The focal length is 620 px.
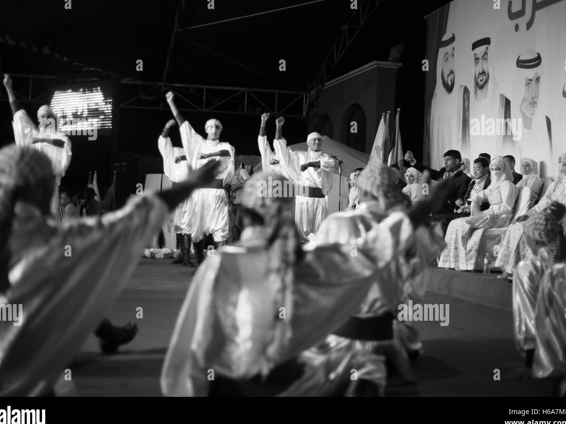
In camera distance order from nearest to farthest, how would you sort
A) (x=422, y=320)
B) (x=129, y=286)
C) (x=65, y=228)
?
(x=65, y=228)
(x=422, y=320)
(x=129, y=286)

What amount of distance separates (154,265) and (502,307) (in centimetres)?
536

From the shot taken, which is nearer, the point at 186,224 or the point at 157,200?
the point at 157,200

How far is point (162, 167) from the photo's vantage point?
1224cm

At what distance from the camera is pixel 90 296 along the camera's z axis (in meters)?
2.36

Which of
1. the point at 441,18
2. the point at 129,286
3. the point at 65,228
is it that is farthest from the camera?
the point at 441,18

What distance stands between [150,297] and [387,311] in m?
3.46

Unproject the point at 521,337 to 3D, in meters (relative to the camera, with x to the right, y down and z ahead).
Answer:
(1.38, 0.72, 3.55)

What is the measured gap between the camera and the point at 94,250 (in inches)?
90.7

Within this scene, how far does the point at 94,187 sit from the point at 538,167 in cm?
966

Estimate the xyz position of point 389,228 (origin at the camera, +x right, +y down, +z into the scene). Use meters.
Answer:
(0.44, 0.07, 2.54)

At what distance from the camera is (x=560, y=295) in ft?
10.4

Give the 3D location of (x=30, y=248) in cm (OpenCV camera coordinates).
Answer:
(-91, 13, 223)

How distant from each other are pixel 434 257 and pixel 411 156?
4068 mm

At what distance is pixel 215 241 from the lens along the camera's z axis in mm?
9110

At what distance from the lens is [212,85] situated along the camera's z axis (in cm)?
1341

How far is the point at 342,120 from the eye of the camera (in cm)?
1484

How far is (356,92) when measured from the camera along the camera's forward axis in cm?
1410

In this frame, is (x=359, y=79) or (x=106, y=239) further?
(x=359, y=79)

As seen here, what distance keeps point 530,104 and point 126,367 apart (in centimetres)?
734

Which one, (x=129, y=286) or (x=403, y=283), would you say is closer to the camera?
(x=403, y=283)

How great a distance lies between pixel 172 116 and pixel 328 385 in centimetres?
1366

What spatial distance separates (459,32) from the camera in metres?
10.5
